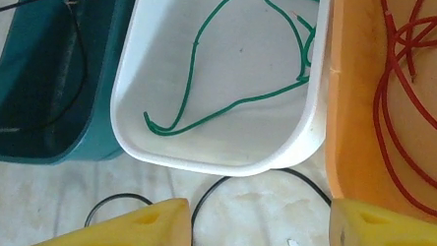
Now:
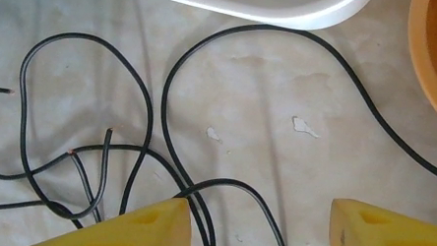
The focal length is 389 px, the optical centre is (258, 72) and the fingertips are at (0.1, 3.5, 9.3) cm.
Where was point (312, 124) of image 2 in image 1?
[303, 244]
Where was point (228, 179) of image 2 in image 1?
out of view
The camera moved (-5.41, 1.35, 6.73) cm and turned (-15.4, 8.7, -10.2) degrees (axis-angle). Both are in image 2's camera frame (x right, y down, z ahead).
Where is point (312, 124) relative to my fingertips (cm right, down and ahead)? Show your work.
Same point in image 1: (303, 244)
Lens distortion: small
With the camera's turn undone = (303, 244) rotated by (15.4, -8.7, 10.2) degrees = (223, 130)
Disparity in x = 223 − 312 = -89 px
Pixels from centre = 223 − 258 = -35 px
Depth = (focal length × move right − pixels from centre × move ahead) ÷ disparity = (389 × (-5.41) − (-35) × 6.73) ÷ (-89) = (-2104.49 − (-235.55)) ÷ (-89) = -1868.94 ÷ (-89) = 21.0 cm
Right of the camera = (x − centre x) × depth ÷ focal length = (312 − 258) × 21.0 ÷ 389 = 2.9 cm
Down from the camera = (y − centre y) × depth ÷ focal length = (124 − 72) × 21.0 ÷ 389 = 2.8 cm
Offset = (right, down, depth) − fingertips = (2.9, 2.8, 21.0) − (0.1, 3.5, 9.3) = (2.8, -0.7, 11.7) cm
Between the fingers? no
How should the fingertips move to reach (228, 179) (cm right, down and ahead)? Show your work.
Same point in image 1: out of view, so can't triangulate
Depth ≈ 19.3 cm
Right of the camera = (x − centre x) × depth ÷ focal length = (228 − 258) × 19.3 ÷ 389 = -1.5 cm
Down from the camera = (y − centre y) × depth ÷ focal length = (179 − 72) × 19.3 ÷ 389 = 5.3 cm
Offset = (right, down, depth) − fingertips = (-1.5, 5.3, 19.3) − (0.1, 3.5, 9.3) = (-1.6, 1.8, 10.0) cm
Between the fingers? no
